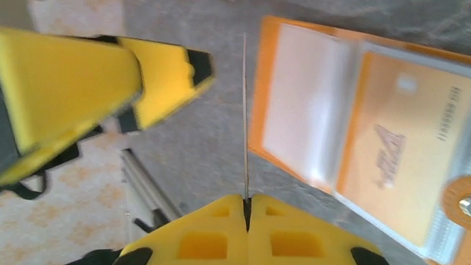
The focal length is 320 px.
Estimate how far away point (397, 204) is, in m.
0.16
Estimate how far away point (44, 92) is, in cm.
9.1
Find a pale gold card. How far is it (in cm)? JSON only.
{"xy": [413, 108], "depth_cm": 14.8}
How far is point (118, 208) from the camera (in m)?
0.70
